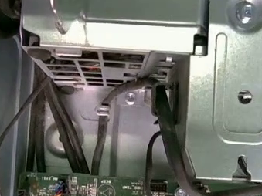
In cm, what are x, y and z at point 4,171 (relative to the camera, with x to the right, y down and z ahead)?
(-7.8, 4.5, 18.1)

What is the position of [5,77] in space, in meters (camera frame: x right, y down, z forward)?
(-0.075, -0.012, 0.181)

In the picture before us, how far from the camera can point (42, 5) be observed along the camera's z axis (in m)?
0.136

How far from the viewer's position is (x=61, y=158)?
0.221 m

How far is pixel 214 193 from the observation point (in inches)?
7.40

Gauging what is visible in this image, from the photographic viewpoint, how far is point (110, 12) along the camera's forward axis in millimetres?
136

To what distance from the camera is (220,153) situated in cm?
12.8

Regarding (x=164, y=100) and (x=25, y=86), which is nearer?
(x=164, y=100)

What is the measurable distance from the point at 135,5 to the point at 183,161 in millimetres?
71

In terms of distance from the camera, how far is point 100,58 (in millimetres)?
152

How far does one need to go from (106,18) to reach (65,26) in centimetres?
1.8

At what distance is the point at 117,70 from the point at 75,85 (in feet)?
0.192

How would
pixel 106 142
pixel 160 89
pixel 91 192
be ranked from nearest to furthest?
1. pixel 160 89
2. pixel 91 192
3. pixel 106 142

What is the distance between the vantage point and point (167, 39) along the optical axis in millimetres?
137

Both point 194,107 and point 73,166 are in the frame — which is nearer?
point 194,107

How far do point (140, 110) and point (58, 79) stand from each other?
63mm

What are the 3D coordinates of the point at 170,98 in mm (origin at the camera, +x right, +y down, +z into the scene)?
(20, 0, 157)

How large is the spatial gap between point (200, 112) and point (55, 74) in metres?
0.097

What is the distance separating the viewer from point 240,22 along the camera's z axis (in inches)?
5.40

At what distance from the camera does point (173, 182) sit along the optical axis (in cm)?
20.4

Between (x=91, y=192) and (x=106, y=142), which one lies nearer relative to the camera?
(x=91, y=192)

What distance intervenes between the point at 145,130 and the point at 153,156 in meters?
0.020

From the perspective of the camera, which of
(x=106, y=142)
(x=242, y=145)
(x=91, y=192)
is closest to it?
(x=242, y=145)
